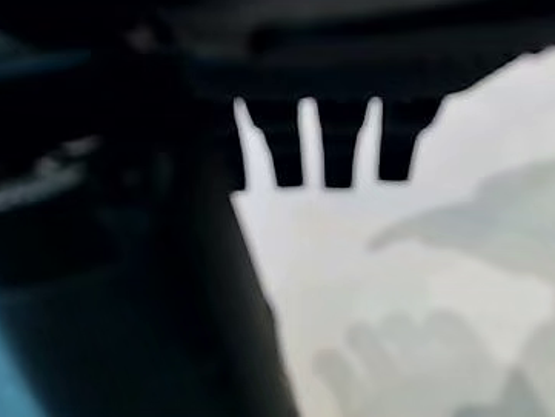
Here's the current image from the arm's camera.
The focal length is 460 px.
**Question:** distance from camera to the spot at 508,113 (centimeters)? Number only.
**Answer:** 26.3

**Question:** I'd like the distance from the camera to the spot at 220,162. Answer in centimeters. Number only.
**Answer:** 7.4

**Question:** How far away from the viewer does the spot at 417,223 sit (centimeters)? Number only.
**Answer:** 27.9

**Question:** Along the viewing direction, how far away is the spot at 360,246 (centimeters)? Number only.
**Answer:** 30.5

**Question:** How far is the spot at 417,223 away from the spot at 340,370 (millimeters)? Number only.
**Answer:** 99

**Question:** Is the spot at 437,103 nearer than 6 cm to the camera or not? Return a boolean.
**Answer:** False

